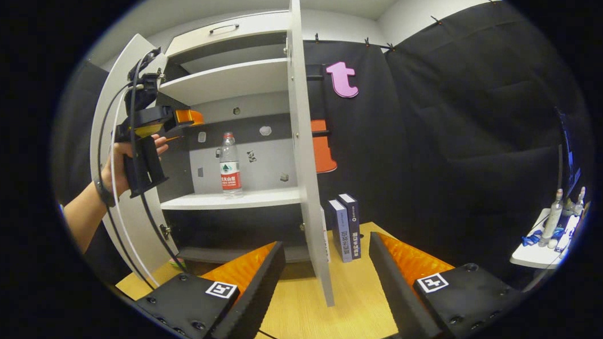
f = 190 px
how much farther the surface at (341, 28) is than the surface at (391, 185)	32 cm
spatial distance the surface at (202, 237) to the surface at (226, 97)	71 cm
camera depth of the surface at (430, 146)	84 cm
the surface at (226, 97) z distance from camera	69 cm
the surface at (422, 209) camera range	93 cm
